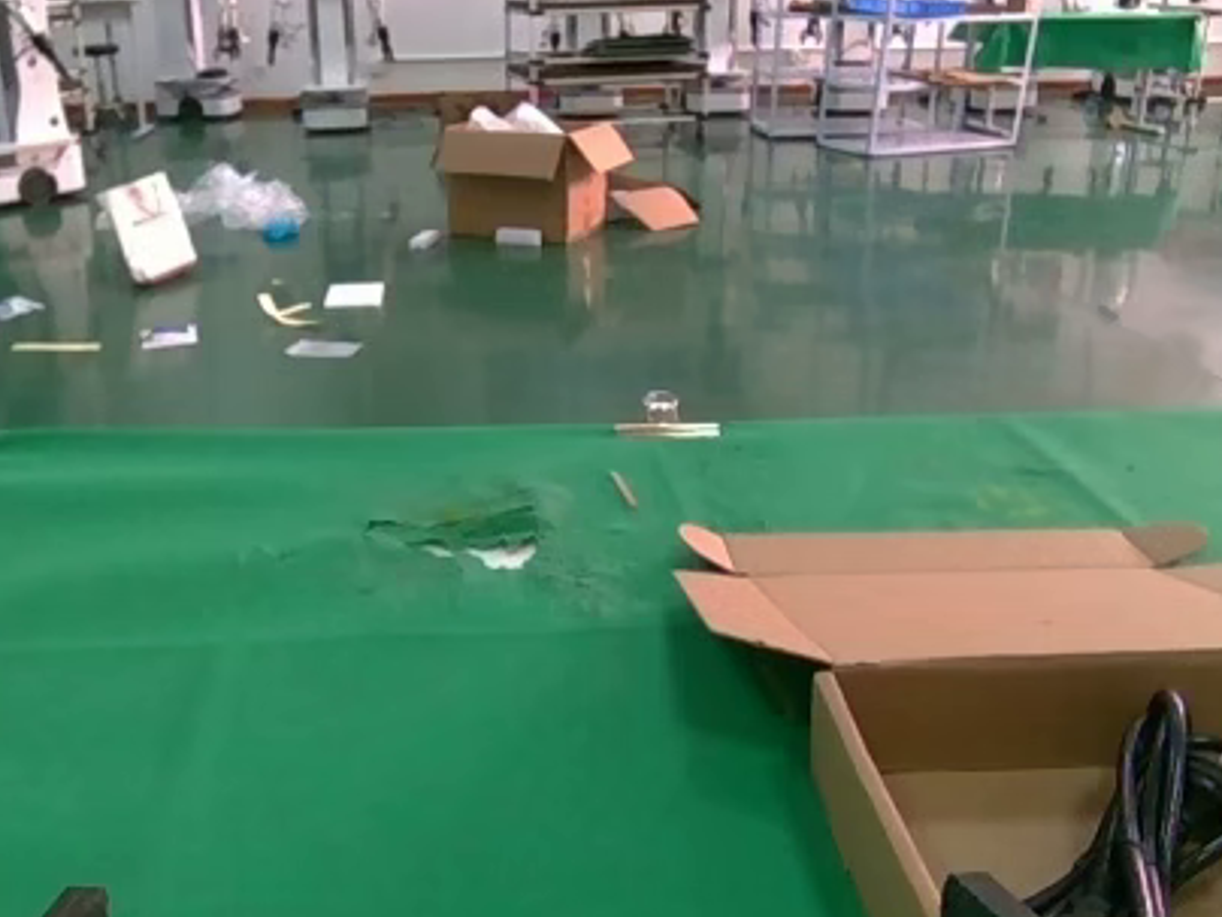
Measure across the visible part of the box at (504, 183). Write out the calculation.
Physical size ≈ 54.5 cm
Edges: (449, 185), (606, 182)
Apparent size = √((606 - 449)² + (185 - 182)²) = 157 px
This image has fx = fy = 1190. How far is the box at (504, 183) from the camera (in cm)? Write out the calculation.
Depth = focal length · physical size / apparent size = 1190 · 54.5 / 157 = 413.1 cm
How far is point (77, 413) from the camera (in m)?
2.858
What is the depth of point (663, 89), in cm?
563.6
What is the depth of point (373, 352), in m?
3.164
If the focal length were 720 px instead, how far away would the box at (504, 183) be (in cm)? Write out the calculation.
Depth = focal length · physical size / apparent size = 720 · 54.5 / 157 = 249.9 cm
